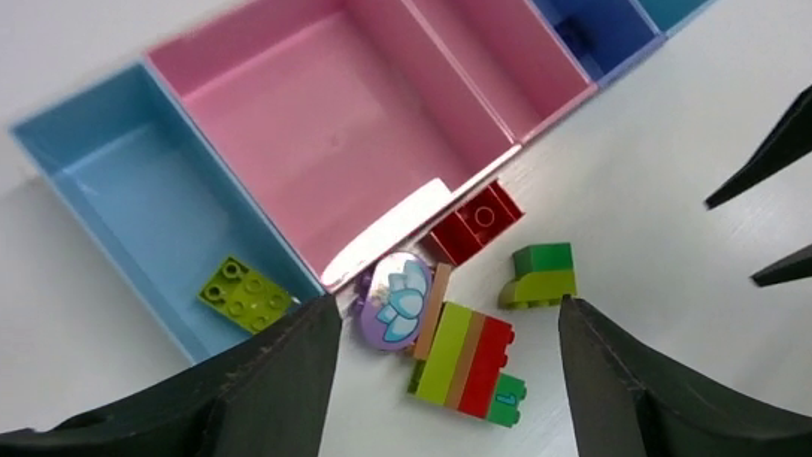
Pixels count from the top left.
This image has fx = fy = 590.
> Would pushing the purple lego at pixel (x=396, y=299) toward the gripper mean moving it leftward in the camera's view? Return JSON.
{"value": "no"}
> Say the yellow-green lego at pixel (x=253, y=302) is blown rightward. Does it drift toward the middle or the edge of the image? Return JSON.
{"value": "the middle"}
